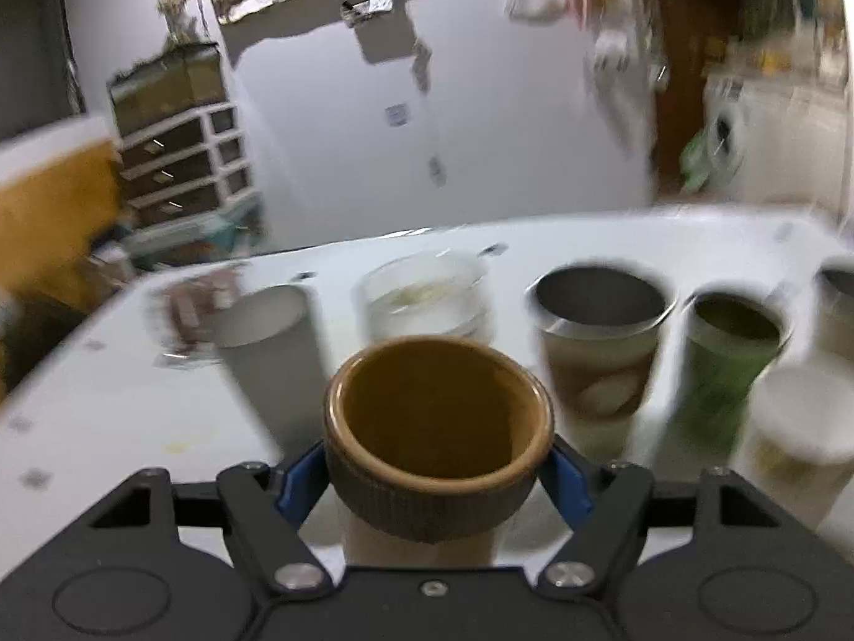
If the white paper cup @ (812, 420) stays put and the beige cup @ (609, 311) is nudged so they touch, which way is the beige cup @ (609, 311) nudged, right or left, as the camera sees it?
right
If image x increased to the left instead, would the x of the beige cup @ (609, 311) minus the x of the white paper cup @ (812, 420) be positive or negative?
positive
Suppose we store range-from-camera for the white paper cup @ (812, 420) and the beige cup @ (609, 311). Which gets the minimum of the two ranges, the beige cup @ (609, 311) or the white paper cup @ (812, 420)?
the white paper cup
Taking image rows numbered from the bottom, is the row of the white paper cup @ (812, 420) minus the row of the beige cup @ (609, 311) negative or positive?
negative
